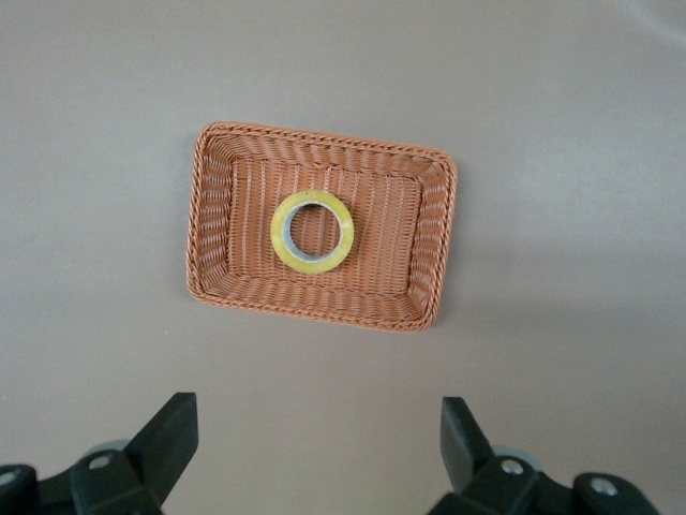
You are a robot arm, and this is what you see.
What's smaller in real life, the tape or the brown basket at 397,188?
The tape.
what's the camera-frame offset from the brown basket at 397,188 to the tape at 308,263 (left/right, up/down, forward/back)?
Left by 12.6 cm, down by 10.7 cm, back by 1.8 cm.
